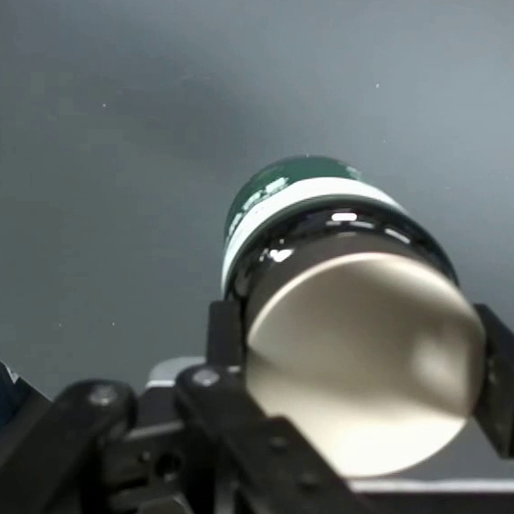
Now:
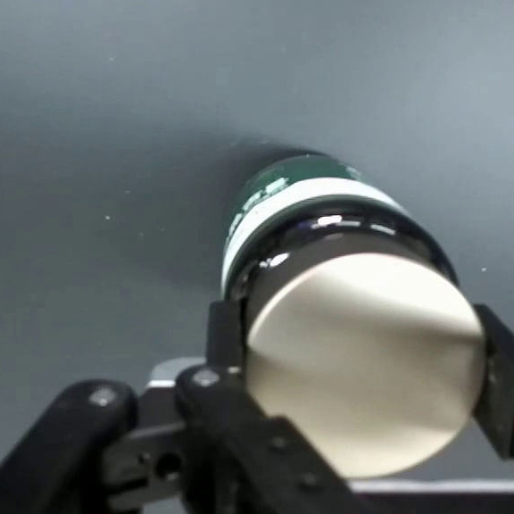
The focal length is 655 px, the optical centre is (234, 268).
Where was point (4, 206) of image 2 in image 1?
[42, 84]
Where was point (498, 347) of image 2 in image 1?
on the gripper
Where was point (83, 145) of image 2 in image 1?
[99, 55]
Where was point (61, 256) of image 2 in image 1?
[71, 123]
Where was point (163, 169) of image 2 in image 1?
[145, 81]
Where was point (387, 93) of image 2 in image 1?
[287, 63]
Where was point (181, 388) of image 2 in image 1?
on the gripper
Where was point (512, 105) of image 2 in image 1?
[358, 87]
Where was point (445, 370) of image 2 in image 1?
moved
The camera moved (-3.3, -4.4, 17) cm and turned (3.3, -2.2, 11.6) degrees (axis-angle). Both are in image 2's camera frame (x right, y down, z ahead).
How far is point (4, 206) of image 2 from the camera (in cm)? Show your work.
Same point in image 1: (42, 84)
Lens distortion: small
With the camera's turn undone = (42, 84) rotated by (-3.3, 2.2, -11.6) degrees = (43, 164)
Disparity in y = 164 - 206 = -42 px
Pixels from centre = 164 - 268 = -104 px
Depth = (focal length · move down - pixels from centre · move ahead) / disparity = (655 · (-4.4) - (-104) · 17) / (-42) = (-2882 - (-1768)) / (-42) = -1114 / (-42) = 26.5 cm
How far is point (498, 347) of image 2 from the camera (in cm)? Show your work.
Same point in image 1: it moves with the camera, so can't triangulate
Depth by eye ≈ 14.2 cm
